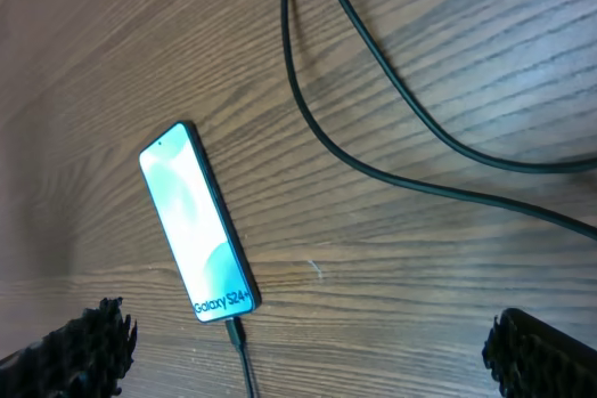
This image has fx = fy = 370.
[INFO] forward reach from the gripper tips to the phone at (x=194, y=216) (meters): 0.190
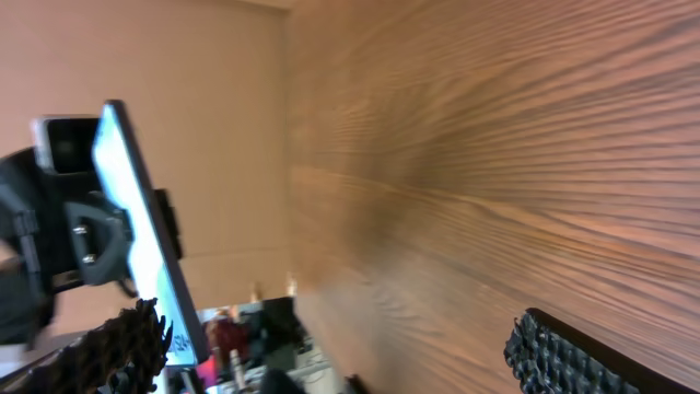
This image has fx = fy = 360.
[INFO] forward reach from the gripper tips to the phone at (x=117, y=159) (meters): 0.122
